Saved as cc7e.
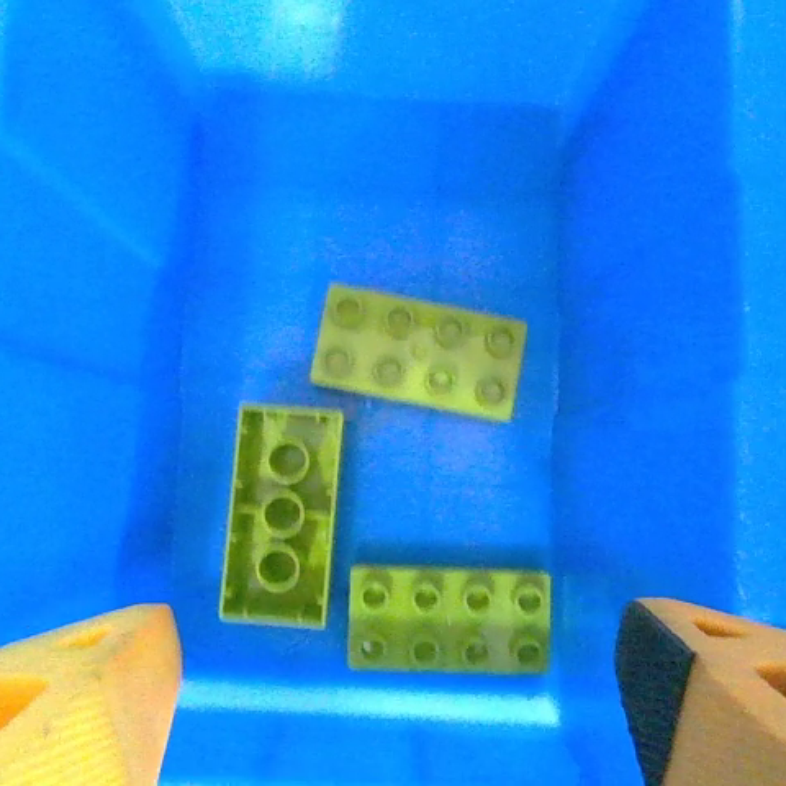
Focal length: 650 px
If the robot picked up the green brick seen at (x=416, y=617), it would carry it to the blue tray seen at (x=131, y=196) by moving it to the left in the frame.
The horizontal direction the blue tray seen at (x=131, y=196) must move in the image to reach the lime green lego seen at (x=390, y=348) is right.
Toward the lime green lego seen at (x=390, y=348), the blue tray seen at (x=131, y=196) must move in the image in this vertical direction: down.
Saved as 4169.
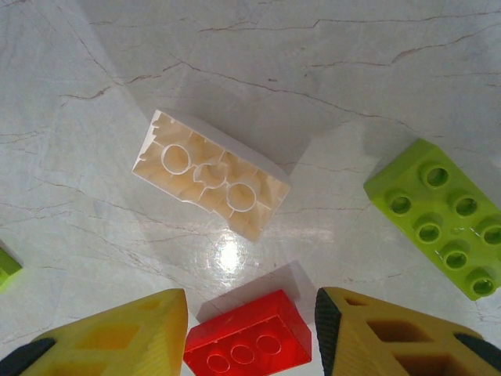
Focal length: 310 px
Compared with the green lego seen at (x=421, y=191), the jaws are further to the left in the image.
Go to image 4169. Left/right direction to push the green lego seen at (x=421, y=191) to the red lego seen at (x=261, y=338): left.
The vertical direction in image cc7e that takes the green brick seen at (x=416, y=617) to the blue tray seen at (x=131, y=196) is up.
